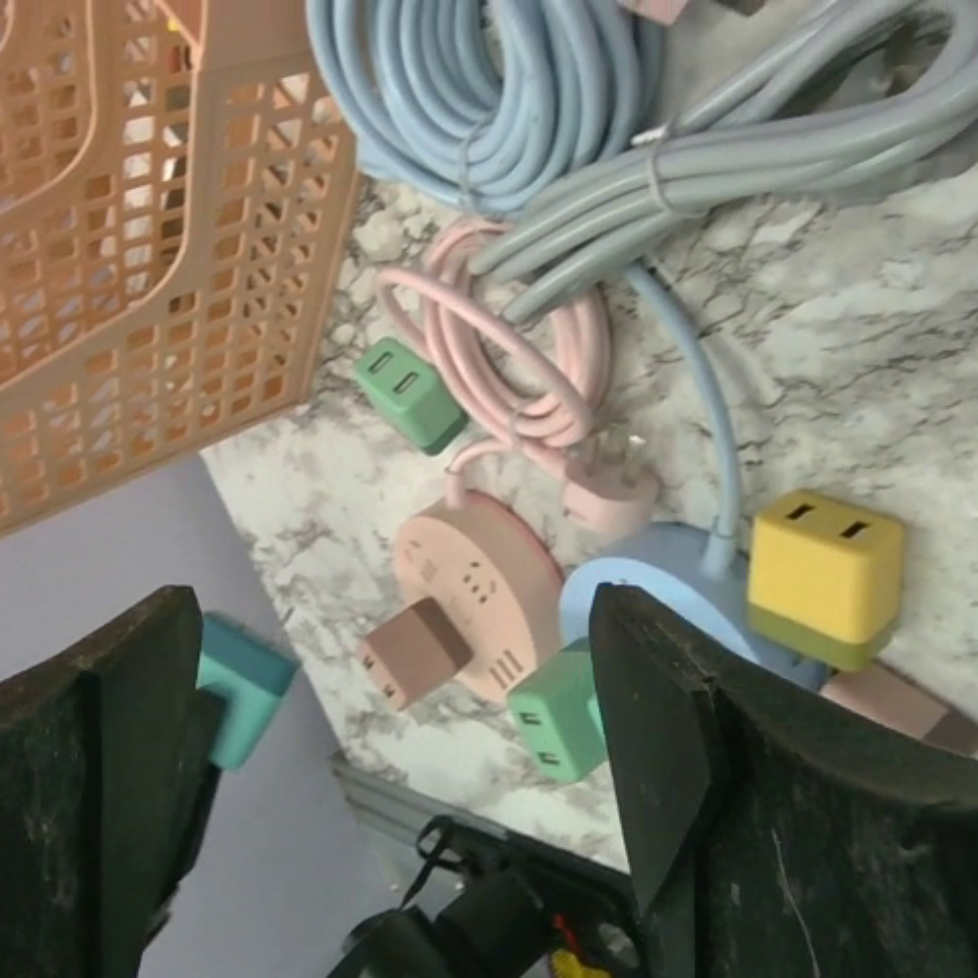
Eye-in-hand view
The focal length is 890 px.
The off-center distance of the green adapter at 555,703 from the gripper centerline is 5.2 cm to the right.
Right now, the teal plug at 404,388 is 25.1 cm from the gripper tips.
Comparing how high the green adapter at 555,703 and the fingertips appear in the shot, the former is lower.
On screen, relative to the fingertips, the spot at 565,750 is lower.
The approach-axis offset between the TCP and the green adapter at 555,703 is 7.1 cm.
